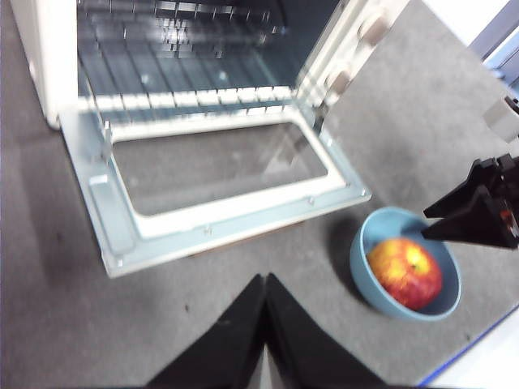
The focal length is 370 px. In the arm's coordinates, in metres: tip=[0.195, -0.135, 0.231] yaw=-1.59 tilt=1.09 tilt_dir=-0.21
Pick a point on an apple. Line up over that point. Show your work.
Apple: pixel (408, 271)
Going straight down, the gripper lands: below the picture
Gap right in the picture ≈ 0.203 m
Gap up in the picture ≈ 0.118 m
Picture right, in the arm's axes = (cos(yaw), sin(yaw)) = (cos(-1.59), sin(-1.59)) = (-0.019, -1.000)
Picture up, in the arm's axes = (-sin(yaw), cos(yaw)) = (1.000, -0.019)
Move = gap right × picture right + gap up × picture up = 0.203 × (-0.019, -1.000) + 0.118 × (1.000, -0.019) = (0.114, -0.205) m
New position = tip + move = (0.195, -0.135) + (0.114, -0.205) = (0.309, -0.340) m
Length of the move = √(0.114² + (-0.205)²) = 0.235 m
Lined up to begin with (within 0.02 m)? 0.235 ≥ 0.02, so no
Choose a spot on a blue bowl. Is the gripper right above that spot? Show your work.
Blue bowl: pixel (390, 222)
Going straight down, the gripper lands: below the picture
Gap right in the picture ≈ 0.215 m
Gap up in the picture ≈ 0.194 m
Picture right, in the arm's axes = (cos(yaw), sin(yaw)) = (cos(-1.59), sin(-1.59)) = (-0.019, -1.000)
Picture up, in the arm's axes = (-sin(yaw), cos(yaw)) = (1.000, -0.019)
Move = gap right × picture right + gap up × picture up = 0.215 × (-0.019, -1.000) + 0.194 × (1.000, -0.019) = (0.190, -0.219) m
New position = tip + move = (0.195, -0.135) + (0.190, -0.219) = (0.385, -0.354) m
Length of the move = √(0.190² + (-0.219)²) = 0.290 m
Lined up (within 0.02 m)? 0.290 ≥ 0.02, so no
